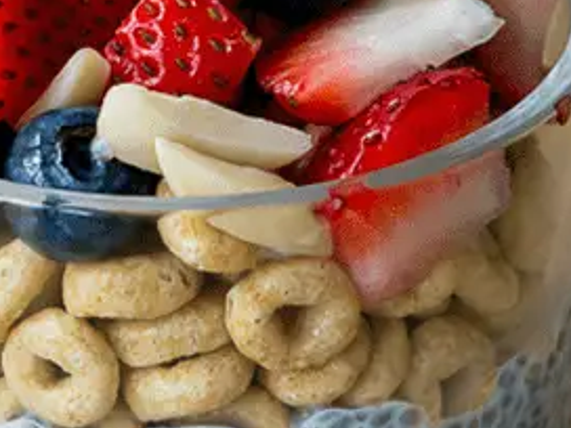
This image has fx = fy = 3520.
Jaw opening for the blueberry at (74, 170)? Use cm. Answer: 1.4 centimeters
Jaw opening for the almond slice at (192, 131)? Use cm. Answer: 0.7 centimeters
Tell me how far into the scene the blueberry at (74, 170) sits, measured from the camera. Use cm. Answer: 30.9 centimeters
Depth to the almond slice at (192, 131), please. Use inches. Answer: 12.2 inches
